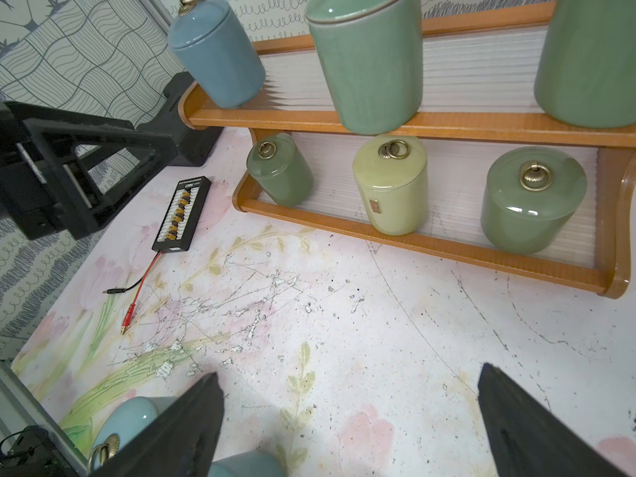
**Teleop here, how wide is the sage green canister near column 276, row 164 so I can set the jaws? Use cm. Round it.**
7 cm

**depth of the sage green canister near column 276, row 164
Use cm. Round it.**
35 cm

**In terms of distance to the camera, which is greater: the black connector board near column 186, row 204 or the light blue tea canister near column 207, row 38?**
the black connector board

